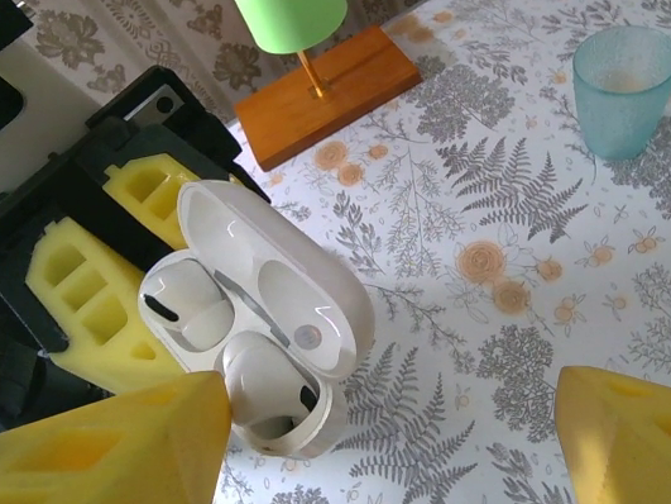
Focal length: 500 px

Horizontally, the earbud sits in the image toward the left.
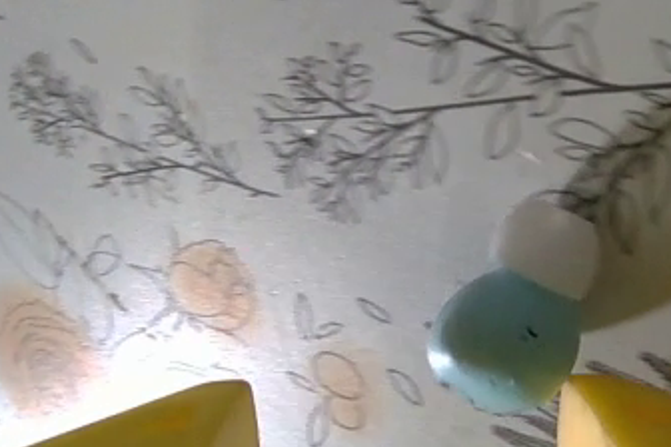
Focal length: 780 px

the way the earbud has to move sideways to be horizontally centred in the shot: left.
